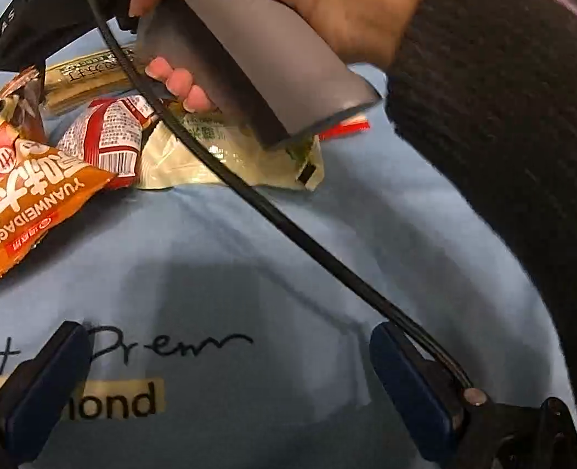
Q: In this picture, how far from the camera is point (408, 179) in cm? A rough figure will do. Leave out the unit.
A: 21
Q: Depth reading at the cracker pack at (90, 75) in cm? A rough figure will do. Leave out the unit.
A: 18
Q: How far into the scene is point (278, 287), counting from the camera in cm? A rough figure will do. Leave out the unit.
A: 13
Q: If I'm looking through this camera, how far away is the red-white packet at (109, 133) in cm? A rough figure will do. Leave out the unit.
A: 14
Q: Point (377, 117) is how far from the camera in cm? A rough figure will do. Leave out the unit.
A: 26
Q: Is point (232, 283) set back farther from the camera than the orange packet at (13, 194)? Reply YES or NO.
A: YES
